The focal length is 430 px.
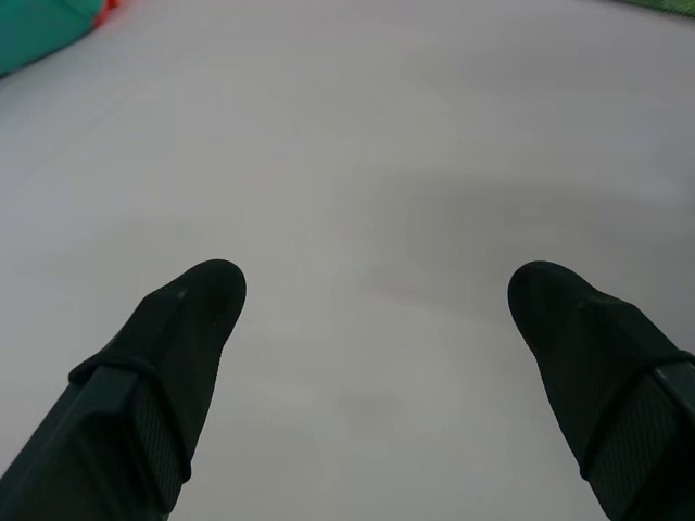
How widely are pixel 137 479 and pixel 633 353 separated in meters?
0.08

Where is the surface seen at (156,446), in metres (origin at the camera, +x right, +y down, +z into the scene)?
(-0.028, 0.028, 0.063)

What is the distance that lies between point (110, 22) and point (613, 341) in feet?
1.90

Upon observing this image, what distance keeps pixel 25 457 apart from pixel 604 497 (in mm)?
85

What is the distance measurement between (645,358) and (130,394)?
7.4cm

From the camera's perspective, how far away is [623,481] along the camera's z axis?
0.07 m

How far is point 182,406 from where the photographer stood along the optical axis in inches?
2.73

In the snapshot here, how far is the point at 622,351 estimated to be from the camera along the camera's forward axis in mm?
66

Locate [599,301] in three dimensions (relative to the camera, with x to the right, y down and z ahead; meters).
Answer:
(0.045, 0.007, 0.076)

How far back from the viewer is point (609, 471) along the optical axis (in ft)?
0.22

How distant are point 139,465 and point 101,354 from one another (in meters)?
0.02

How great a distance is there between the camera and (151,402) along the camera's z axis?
0.06 metres

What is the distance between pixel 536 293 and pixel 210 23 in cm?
40.6

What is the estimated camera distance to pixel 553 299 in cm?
8.7

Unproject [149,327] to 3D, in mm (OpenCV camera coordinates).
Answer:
(-32, 10, 68)

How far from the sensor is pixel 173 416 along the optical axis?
0.216ft

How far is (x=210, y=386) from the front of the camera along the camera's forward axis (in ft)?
0.28

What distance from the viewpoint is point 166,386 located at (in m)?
0.06
